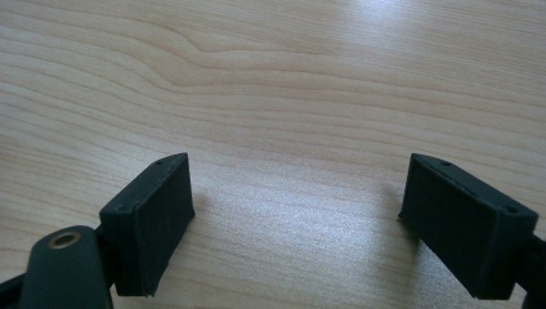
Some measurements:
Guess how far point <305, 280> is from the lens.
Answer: approximately 9.1 cm
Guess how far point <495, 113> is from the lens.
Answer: approximately 12.2 cm
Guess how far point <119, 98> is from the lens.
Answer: approximately 12.8 cm
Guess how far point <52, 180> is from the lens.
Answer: approximately 10.9 cm
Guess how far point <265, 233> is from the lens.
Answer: approximately 9.8 cm
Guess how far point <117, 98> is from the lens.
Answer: approximately 12.8 cm
